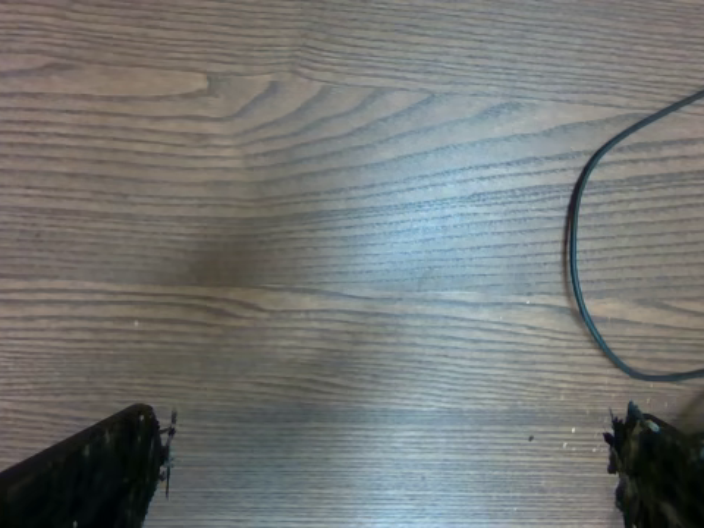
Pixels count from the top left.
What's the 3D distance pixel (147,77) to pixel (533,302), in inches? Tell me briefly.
The actual distance between pixel (147,77) and pixel (533,302) is close to 10.4 in.
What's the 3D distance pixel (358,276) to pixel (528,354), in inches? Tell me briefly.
The actual distance between pixel (358,276) and pixel (528,354) is close to 4.6 in.
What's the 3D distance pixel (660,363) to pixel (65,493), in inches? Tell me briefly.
The actual distance between pixel (660,363) and pixel (65,493) is close to 12.8 in.
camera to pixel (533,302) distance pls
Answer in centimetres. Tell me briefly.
In this image, the depth of pixel (533,302) is roughly 28.8 cm.
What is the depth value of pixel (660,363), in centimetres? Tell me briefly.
Pixel (660,363) sits 29.0 cm from the camera.
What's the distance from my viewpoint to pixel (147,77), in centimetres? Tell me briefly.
Pixel (147,77) is at a depth of 28.3 cm.
